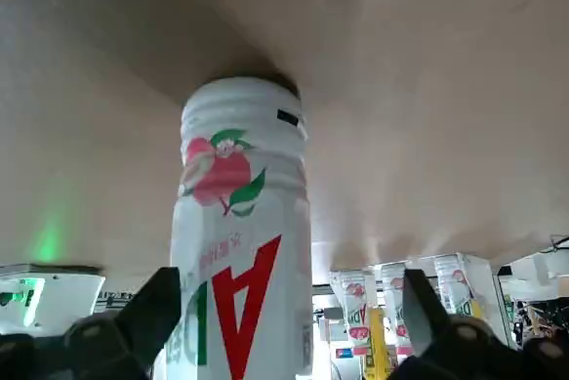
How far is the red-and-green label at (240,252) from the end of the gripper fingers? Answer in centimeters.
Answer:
about 2.4 cm
